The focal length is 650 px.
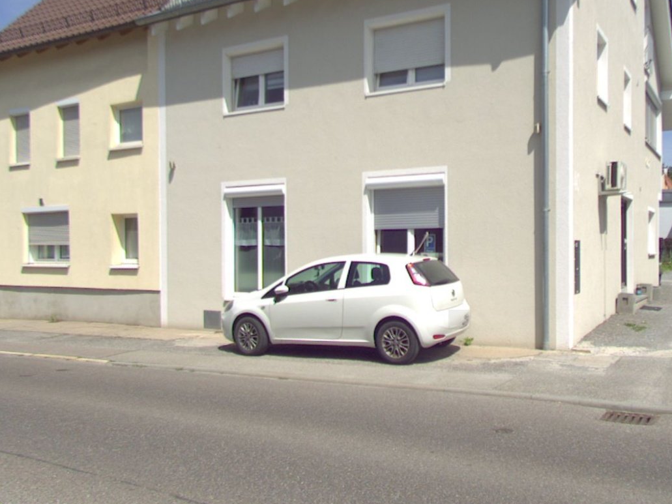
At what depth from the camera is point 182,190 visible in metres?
13.6

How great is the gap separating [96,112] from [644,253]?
13.5 metres

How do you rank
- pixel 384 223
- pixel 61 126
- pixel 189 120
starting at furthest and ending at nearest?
pixel 61 126 → pixel 189 120 → pixel 384 223

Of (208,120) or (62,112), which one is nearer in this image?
(208,120)

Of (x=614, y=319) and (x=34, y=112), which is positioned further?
(x=34, y=112)

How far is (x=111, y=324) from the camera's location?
48.9ft

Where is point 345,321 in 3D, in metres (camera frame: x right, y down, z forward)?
(0.14, 0.95, 9.15)

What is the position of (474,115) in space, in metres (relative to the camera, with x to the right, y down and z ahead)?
(2.18, -2.08, 10.05)

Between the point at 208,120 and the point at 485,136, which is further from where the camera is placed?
the point at 208,120

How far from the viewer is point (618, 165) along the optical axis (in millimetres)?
10685

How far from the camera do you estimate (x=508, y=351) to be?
9331 millimetres

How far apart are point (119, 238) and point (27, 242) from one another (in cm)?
323

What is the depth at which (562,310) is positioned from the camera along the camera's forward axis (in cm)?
930

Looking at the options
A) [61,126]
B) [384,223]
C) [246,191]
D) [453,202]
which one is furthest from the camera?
[61,126]

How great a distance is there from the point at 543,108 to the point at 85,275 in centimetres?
1081

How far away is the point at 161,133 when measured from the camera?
13.9m

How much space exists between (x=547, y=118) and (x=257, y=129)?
558 cm

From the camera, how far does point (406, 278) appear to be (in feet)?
28.9

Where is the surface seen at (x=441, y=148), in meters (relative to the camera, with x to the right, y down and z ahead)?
(1.72, -1.62, 10.38)

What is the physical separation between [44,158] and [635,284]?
14.1 meters

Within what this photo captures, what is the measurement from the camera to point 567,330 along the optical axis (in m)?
9.29

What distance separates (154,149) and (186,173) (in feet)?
3.51

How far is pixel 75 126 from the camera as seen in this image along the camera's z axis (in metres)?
15.6
